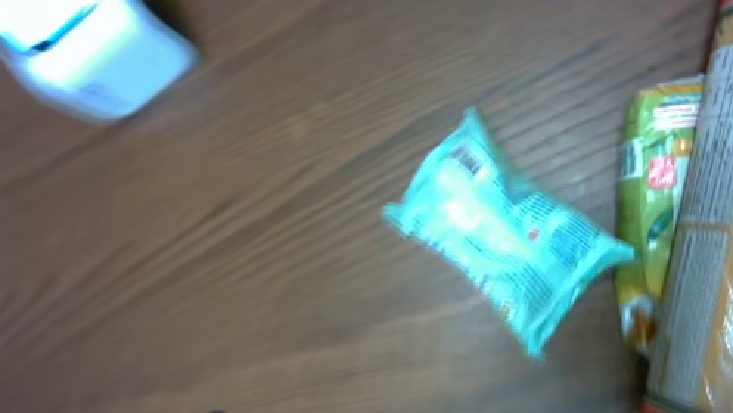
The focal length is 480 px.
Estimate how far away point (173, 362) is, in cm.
35.8
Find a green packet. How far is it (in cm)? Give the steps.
Position in the image: (664, 109)
Endpoints: (623, 332), (668, 83)
Span in the image = sqrt((668 - 623)^2 + (332 - 83)^2) = 253 px
Actual span ≈ 13.2 cm
Depth = focal length * actual span / span in the image = 480 * 13.2 / 253 = 25.0 cm
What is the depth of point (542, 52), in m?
0.280
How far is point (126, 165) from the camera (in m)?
0.366
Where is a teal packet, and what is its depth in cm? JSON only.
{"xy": [530, 250], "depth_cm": 25.7}
